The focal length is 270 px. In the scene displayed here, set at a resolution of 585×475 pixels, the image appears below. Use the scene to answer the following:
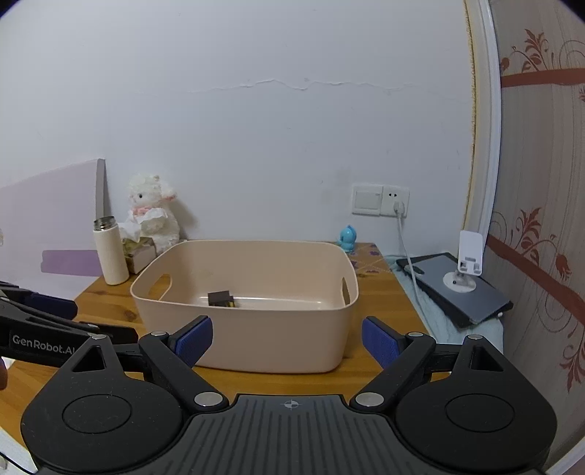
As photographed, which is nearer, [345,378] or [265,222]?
[345,378]

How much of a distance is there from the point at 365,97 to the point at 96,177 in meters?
0.86

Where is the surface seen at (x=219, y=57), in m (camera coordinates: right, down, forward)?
(-0.206, -0.566, 0.601)

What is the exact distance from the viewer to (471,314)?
539mm

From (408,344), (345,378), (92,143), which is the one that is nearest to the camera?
(408,344)

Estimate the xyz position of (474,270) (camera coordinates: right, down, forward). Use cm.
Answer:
(45.2, 3.4, 57.0)

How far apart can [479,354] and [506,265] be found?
81.7 centimetres

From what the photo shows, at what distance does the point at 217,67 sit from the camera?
0.62 meters

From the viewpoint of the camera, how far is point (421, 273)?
708 mm

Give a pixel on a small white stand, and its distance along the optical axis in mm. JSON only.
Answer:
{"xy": [464, 267], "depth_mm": 582}

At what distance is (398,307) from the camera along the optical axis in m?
0.51

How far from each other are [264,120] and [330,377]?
2.148 feet

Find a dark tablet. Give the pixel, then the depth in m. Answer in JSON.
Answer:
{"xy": [436, 277], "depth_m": 0.686}

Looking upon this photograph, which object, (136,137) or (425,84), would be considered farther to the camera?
(136,137)

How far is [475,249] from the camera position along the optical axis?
1.930 ft

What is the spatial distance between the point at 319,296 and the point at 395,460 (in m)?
0.47

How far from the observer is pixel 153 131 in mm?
687

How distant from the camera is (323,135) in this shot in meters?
0.70

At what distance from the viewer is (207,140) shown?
2.319ft
